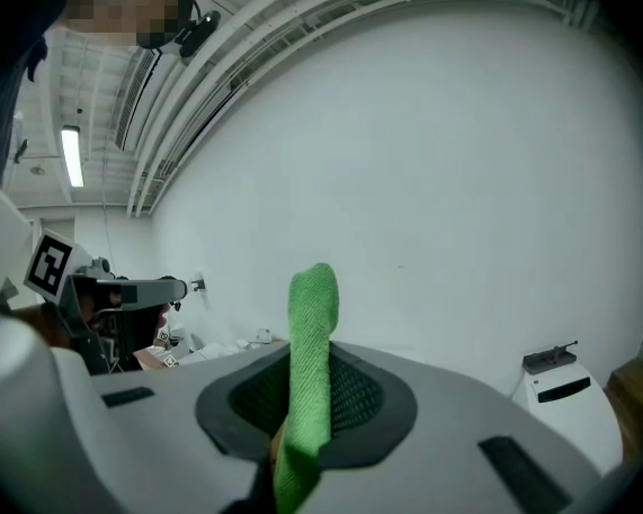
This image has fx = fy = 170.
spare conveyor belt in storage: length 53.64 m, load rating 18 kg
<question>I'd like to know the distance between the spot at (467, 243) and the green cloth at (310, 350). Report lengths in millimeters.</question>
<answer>750</answer>
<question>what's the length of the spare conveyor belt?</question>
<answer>The spare conveyor belt is 53.64 m long.</answer>
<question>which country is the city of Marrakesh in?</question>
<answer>Morocco</answer>
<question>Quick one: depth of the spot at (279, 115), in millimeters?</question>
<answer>923</answer>
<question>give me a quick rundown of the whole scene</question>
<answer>A wrist or gripper camera looks past a grey gripper body toward a large plain white wall, with a green cloth upright in the middle. Pipes and a light run along the ceiling at upper left, and there is some equipment with a black-and-white marker on the left. A white device with a dark attachment sits at the lower right.</answer>
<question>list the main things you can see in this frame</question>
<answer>Green cloth, grey gripper, white wall, ceiling pipes, ceiling light, black-and-white marker</answer>
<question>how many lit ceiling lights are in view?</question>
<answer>There is one lit ceiling light in view.</answer>
